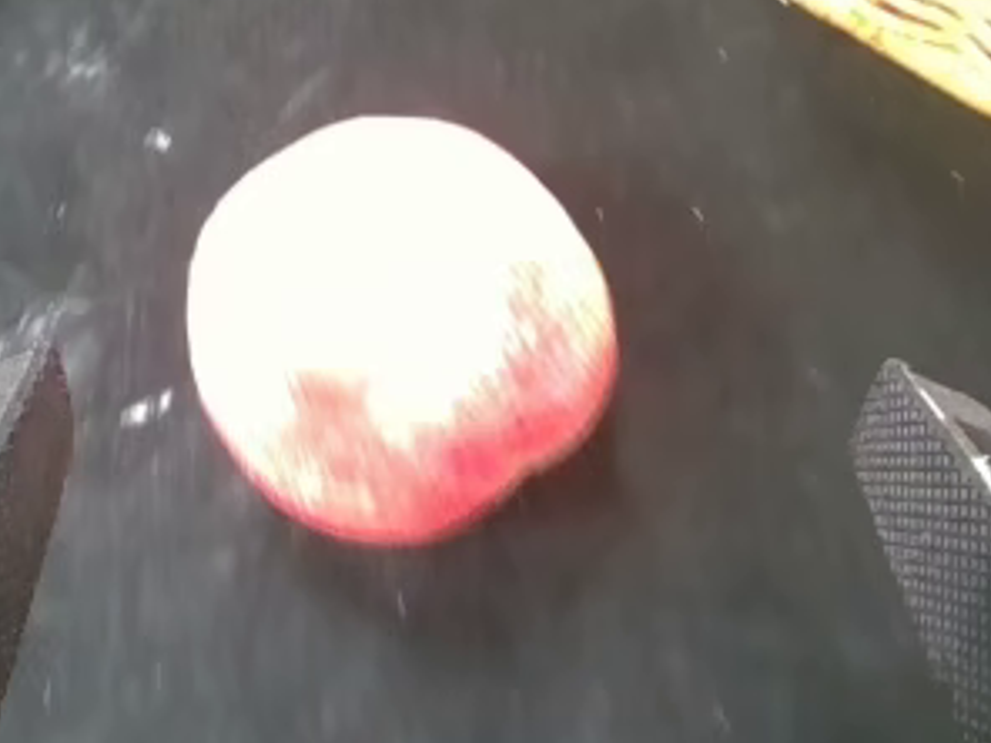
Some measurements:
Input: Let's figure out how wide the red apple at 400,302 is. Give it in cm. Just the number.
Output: 6.2
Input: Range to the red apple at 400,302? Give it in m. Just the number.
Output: 0.151
